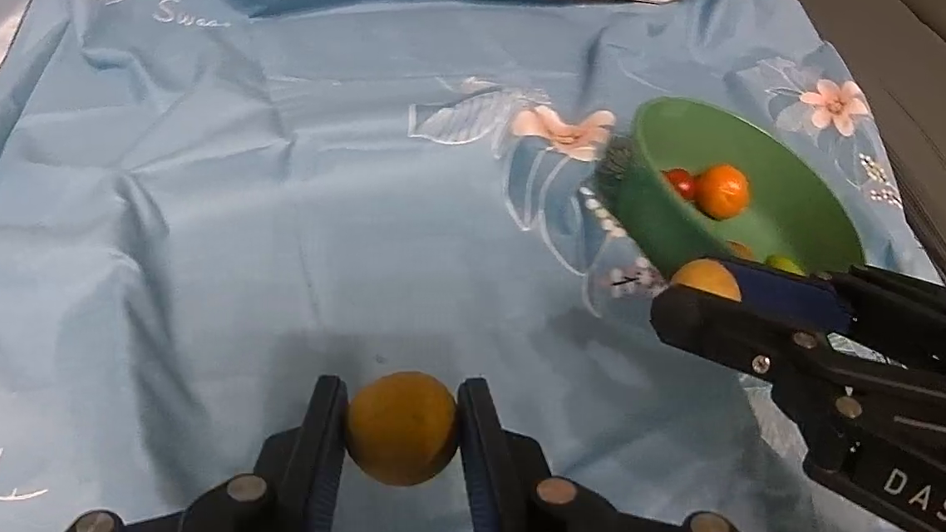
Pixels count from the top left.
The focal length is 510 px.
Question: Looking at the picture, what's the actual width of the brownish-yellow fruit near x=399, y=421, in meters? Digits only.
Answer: 0.022

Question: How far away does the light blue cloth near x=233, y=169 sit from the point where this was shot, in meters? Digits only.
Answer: 0.299

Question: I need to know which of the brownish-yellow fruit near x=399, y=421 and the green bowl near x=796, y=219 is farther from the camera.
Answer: green bowl

